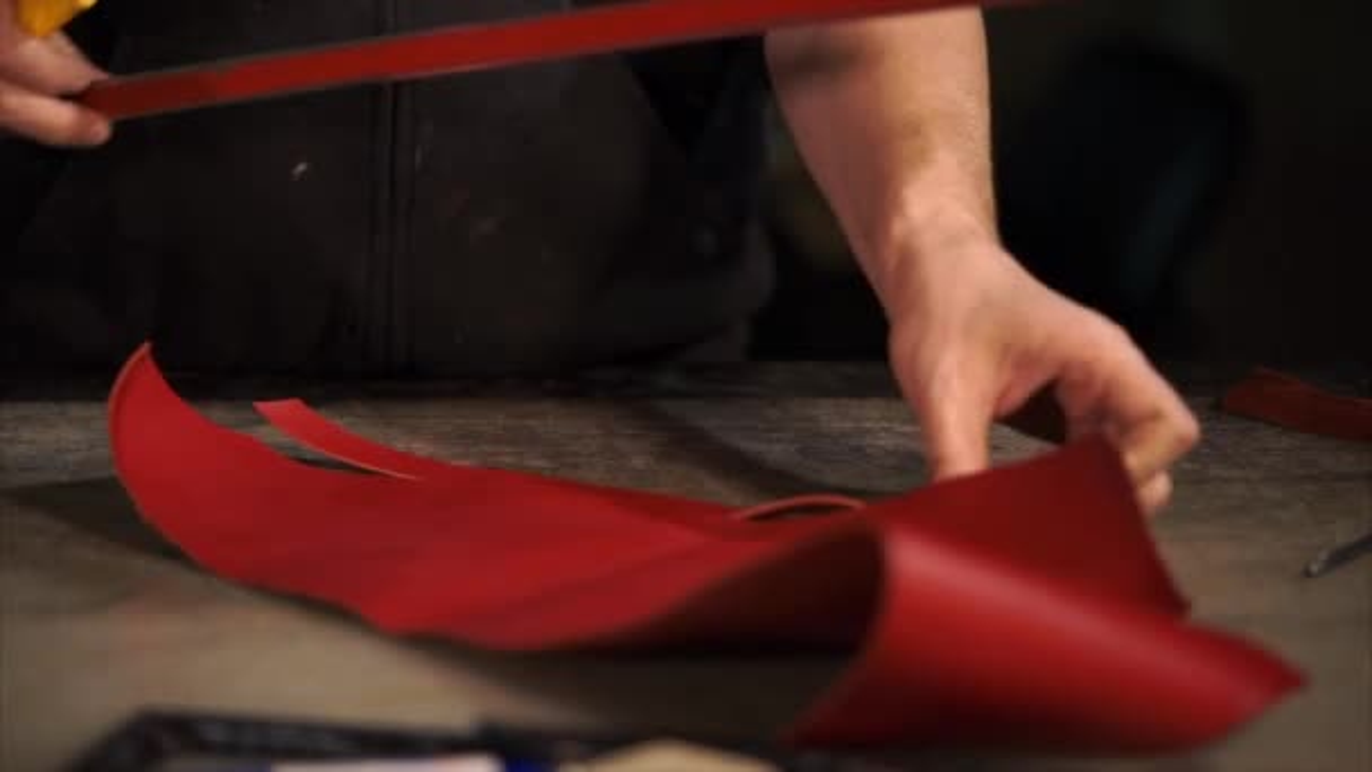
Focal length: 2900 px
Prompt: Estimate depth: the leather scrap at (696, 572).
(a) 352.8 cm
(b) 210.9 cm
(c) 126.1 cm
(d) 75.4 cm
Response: (c)

